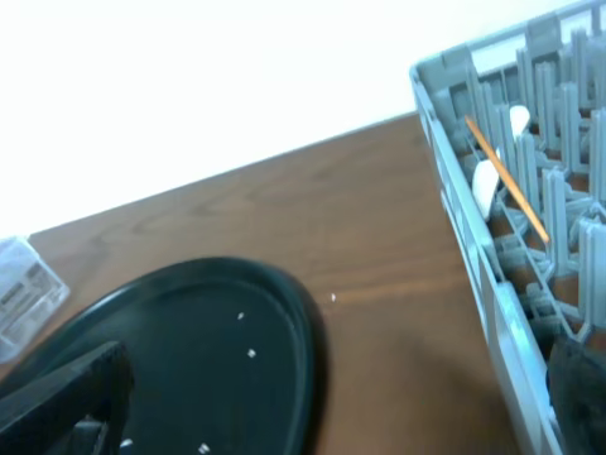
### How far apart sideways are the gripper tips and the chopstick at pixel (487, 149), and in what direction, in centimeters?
Right by 14.0 centimeters

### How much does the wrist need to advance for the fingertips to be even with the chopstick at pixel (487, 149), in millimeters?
315 millimeters

